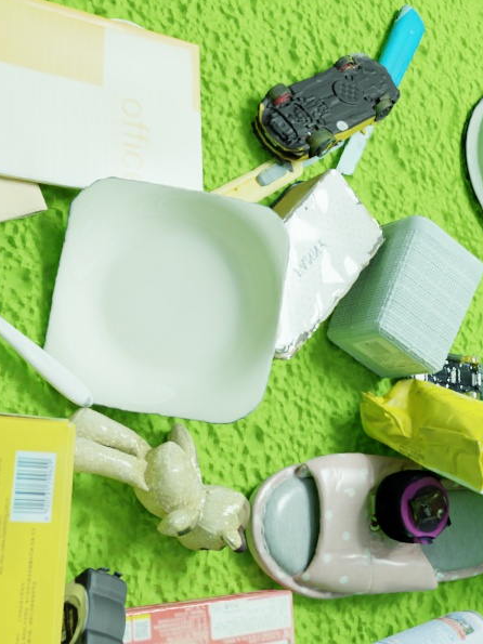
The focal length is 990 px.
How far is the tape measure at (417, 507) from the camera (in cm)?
77.7
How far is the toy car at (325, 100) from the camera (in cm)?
88.4
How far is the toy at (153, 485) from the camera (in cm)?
70.4
